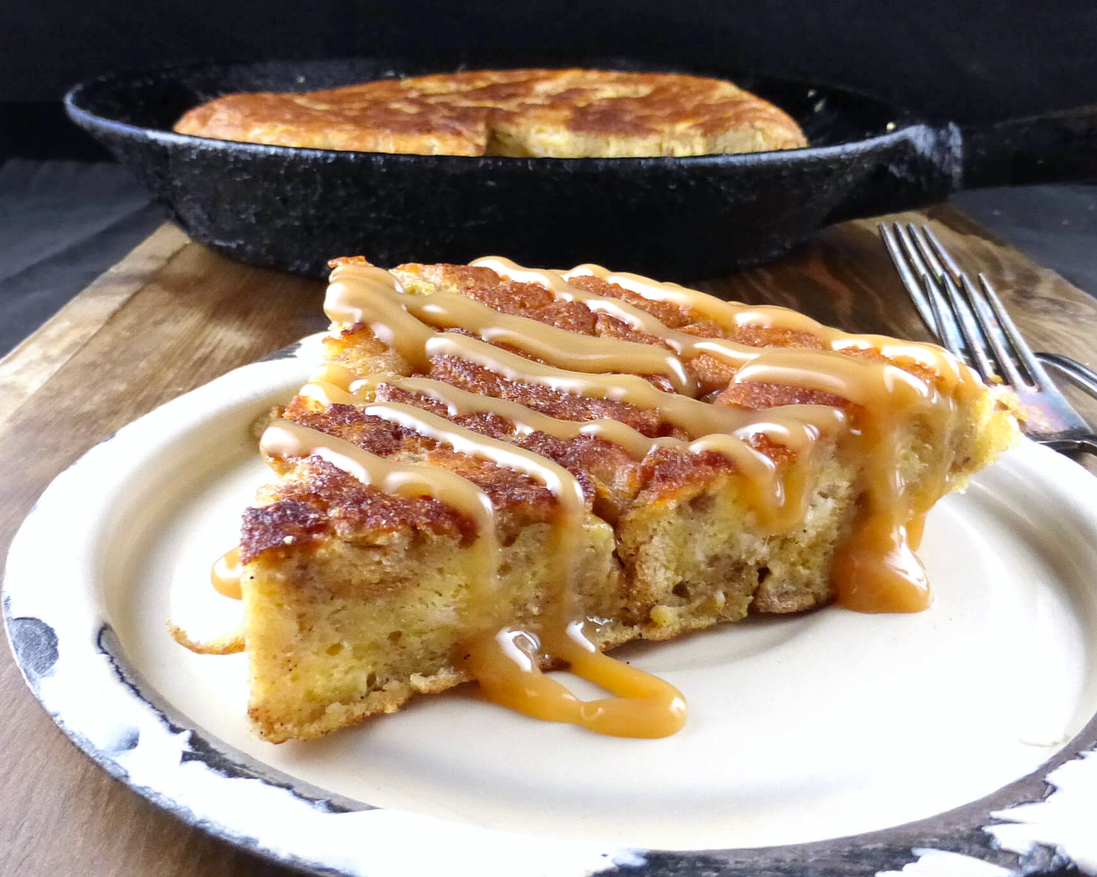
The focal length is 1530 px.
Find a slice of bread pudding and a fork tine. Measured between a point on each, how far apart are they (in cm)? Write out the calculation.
Slice of bread pudding: pixel (579, 488), depth ≈ 23.1 cm
Fork tine: pixel (1014, 336), depth ≈ 33.4 cm
Offset across the image ≈ 10.1 cm
Depth offset = 33.4 - 23.1 = 10.3 cm
Distance = √(offset across the image² + depth offset²) = √(10.1² + 10.3²) = 14.4 cm
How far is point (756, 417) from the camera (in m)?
0.244
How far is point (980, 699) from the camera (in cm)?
23.2
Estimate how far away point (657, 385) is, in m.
0.256
